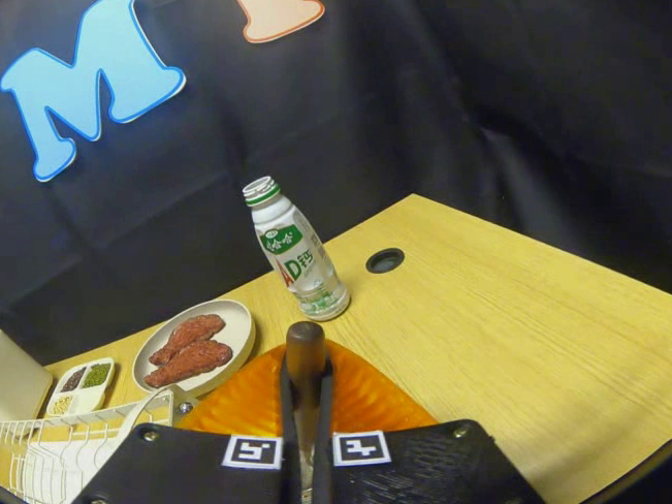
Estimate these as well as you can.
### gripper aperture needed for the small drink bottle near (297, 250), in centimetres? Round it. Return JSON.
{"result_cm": 6}

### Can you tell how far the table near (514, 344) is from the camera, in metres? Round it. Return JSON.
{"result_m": 0.22}

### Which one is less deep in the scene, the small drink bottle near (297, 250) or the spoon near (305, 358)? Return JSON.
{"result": "spoon"}

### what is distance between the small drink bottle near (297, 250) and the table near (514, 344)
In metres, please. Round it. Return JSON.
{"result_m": 0.23}

